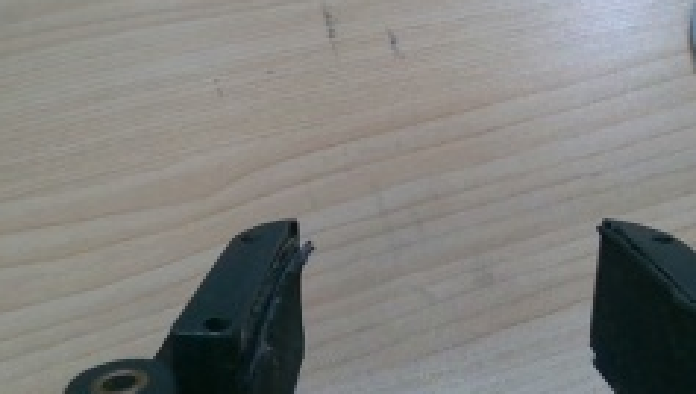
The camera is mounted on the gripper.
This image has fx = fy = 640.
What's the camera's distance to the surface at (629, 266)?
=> It's 8.8 cm away.
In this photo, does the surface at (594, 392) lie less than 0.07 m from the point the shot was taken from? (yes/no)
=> No
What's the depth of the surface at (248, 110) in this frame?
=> 21.9 cm, roughly.
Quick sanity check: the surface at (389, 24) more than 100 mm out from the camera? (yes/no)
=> Yes
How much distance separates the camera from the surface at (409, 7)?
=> About 24.2 cm.
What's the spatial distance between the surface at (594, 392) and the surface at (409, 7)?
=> Straight line: 15.6 cm.
